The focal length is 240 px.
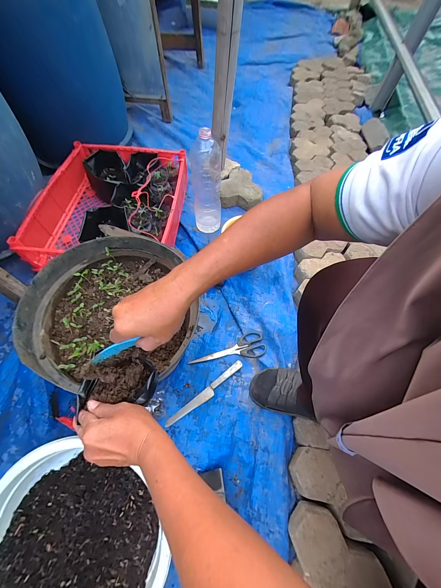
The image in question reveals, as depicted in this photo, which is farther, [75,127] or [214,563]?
[75,127]

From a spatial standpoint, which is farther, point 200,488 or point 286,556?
point 286,556

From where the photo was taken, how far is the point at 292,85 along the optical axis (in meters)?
1.449

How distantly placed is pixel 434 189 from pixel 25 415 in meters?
0.794

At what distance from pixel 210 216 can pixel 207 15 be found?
1.554m

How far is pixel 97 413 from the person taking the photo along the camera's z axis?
31.2 centimetres

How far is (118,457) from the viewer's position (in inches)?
10.70

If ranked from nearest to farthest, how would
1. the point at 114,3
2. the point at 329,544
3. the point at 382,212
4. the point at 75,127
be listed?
1. the point at 382,212
2. the point at 329,544
3. the point at 114,3
4. the point at 75,127

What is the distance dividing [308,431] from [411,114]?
1.573 meters

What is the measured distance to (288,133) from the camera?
1.197 metres

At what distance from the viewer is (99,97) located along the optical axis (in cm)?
103.0

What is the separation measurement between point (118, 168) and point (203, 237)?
45.5 cm

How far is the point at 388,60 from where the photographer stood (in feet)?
4.845

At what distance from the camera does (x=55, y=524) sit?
445 mm

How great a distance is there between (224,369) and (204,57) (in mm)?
2049

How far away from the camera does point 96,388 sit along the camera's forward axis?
36.8 cm

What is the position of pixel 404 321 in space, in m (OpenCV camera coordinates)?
(0.147, 0.022, 0.194)

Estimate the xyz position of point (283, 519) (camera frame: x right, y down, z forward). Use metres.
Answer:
(0.124, 0.440, 0.474)

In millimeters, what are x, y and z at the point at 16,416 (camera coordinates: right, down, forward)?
(-468, 281, 557)

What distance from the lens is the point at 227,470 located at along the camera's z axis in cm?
53.2

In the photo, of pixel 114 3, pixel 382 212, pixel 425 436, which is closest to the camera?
pixel 425 436

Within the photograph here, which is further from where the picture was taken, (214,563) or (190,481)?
(190,481)

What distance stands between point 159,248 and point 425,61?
2219mm
